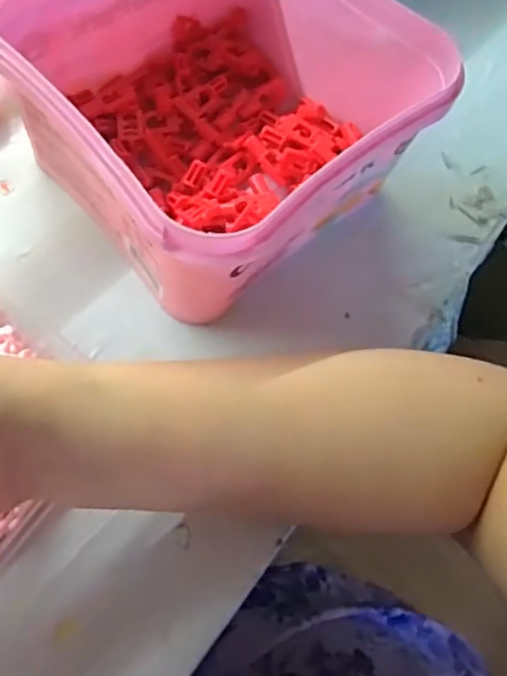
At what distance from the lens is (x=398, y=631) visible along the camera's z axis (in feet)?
1.916

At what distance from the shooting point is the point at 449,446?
10.76 inches

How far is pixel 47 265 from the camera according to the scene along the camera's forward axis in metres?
0.349

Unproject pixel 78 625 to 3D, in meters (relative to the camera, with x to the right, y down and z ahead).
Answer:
(-0.079, 0.121, 0.284)

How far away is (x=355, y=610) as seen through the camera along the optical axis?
0.557 metres

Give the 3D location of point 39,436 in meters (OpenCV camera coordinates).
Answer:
(-0.078, 0.033, 0.218)

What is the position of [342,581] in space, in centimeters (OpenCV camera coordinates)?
(7.7, 22.0, 64.0)

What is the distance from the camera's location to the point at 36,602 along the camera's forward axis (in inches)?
11.40

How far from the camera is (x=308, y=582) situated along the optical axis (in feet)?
1.969

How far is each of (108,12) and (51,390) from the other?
244 mm

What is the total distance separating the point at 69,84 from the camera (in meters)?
0.354

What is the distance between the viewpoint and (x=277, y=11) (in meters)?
0.374

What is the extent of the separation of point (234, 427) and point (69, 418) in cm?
6.7

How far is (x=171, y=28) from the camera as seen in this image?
38.3 centimetres

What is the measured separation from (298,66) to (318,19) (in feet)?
0.127

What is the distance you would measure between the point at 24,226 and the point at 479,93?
34.6cm
